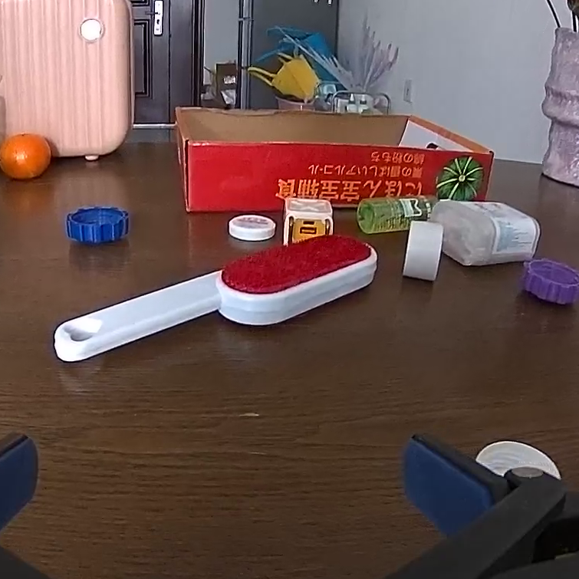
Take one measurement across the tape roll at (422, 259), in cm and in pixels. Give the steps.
Actual span ≈ 4.3 cm
Opposite edges: (420, 279), (428, 222)
Span in the image = √((428 − 420)² + (279 − 222)²) = 58 px
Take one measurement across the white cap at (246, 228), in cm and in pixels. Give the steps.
Actual span ≈ 4.1 cm
Opposite edges: (228, 228), (275, 228)
Span in the image = 275 − 228 = 47 px
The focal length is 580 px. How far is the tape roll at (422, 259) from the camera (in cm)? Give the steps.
Distance from the camera = focal length × actual span ÷ span in the image = 580 × 4.3 ÷ 58 = 43.0 cm
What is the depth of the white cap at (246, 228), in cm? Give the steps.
Distance from the camera = focal length × actual span ÷ span in the image = 580 × 4.1 ÷ 47 = 50.6 cm
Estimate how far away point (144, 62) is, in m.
4.630
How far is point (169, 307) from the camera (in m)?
0.341
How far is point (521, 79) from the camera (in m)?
1.254
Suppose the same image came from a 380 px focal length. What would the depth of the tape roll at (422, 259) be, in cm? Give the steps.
Distance from the camera = focal length × actual span ÷ span in the image = 380 × 4.3 ÷ 58 = 28.2 cm
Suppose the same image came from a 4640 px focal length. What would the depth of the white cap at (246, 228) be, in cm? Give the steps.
Distance from the camera = focal length × actual span ÷ span in the image = 4640 × 4.1 ÷ 47 = 404.8 cm
